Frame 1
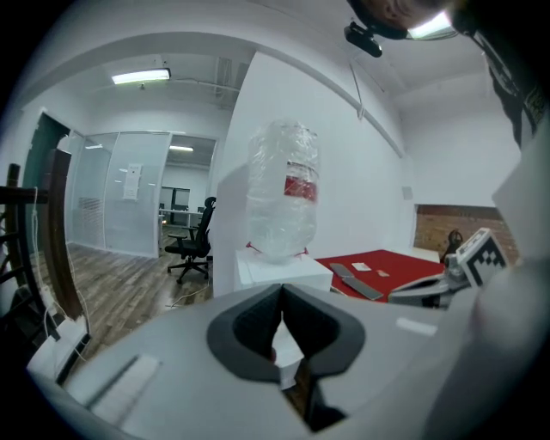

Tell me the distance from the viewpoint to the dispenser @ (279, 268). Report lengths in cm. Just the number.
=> 37.1
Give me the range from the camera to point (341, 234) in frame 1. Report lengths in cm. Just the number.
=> 87.6
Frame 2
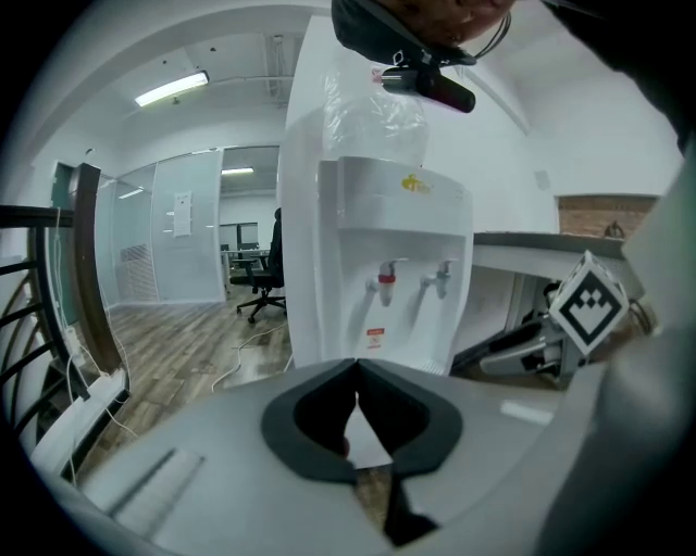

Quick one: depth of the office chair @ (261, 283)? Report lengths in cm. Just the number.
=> 156.8
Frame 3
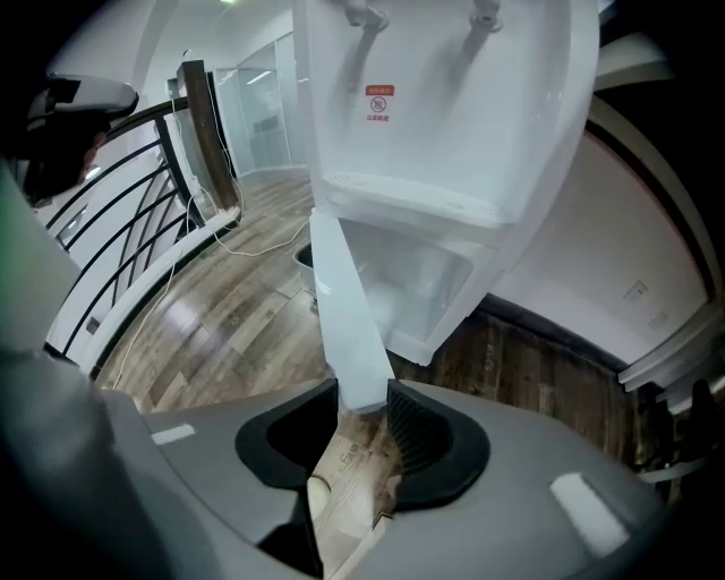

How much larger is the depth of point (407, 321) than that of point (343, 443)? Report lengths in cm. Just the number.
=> 14.8
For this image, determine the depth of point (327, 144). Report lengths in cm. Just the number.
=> 17.8
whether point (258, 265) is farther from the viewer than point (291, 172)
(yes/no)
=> no
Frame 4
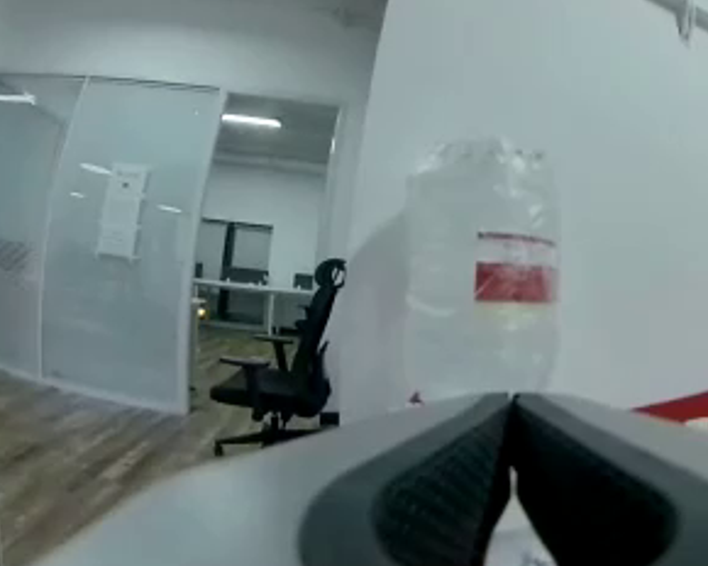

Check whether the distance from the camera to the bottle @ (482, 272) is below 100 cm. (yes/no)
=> yes
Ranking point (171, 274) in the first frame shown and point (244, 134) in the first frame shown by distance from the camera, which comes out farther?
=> point (171, 274) in the first frame shown
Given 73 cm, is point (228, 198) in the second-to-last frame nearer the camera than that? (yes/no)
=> no
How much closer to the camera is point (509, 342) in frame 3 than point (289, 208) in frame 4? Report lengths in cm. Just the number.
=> 444.7
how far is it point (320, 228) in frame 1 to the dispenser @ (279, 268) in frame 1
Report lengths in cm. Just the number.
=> 49.7
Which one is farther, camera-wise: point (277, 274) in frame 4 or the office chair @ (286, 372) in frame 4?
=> point (277, 274) in frame 4
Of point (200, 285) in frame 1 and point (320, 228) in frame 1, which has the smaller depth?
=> point (320, 228) in frame 1
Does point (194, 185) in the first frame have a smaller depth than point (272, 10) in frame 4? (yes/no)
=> no
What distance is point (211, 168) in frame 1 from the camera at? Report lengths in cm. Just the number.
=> 221.6
